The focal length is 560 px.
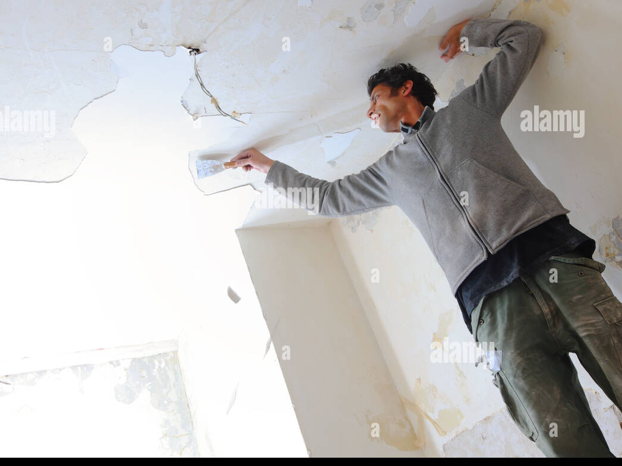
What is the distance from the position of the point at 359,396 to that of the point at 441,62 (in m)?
1.50

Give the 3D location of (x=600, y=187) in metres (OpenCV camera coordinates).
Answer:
(0.88, -0.14, 1.75)

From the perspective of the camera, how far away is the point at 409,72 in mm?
1971

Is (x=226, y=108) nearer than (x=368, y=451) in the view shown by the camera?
Yes

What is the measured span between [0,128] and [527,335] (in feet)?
5.20

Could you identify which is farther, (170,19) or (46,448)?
(46,448)

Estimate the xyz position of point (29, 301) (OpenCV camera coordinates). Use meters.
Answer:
(-1.30, 0.32, 2.55)

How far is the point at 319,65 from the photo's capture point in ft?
6.17

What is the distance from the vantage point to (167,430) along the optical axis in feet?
10.5

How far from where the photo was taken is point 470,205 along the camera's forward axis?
5.13ft

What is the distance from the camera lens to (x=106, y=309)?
9.33 feet

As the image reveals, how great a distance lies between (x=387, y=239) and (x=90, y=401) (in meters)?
1.86

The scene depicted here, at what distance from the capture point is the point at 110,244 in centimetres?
247

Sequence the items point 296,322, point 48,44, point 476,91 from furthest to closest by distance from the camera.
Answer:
1. point 296,322
2. point 476,91
3. point 48,44

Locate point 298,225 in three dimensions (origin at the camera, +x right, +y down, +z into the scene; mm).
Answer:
(-66, -37, 2912)

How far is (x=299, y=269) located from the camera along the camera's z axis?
9.24 feet

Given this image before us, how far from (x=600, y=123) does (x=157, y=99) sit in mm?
1351

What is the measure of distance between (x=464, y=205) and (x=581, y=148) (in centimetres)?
49

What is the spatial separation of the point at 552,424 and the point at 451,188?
0.66m

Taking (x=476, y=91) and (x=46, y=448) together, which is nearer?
(x=476, y=91)

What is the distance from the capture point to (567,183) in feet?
6.10

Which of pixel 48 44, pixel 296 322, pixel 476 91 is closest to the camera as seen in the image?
pixel 48 44

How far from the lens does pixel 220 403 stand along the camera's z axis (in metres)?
2.99
